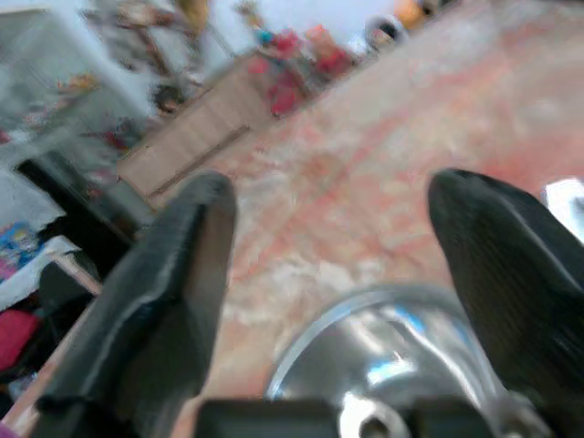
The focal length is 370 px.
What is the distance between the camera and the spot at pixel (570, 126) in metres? 0.276 meters
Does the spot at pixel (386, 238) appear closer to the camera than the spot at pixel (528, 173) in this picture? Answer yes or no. No
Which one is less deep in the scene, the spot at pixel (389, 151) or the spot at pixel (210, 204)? The spot at pixel (210, 204)
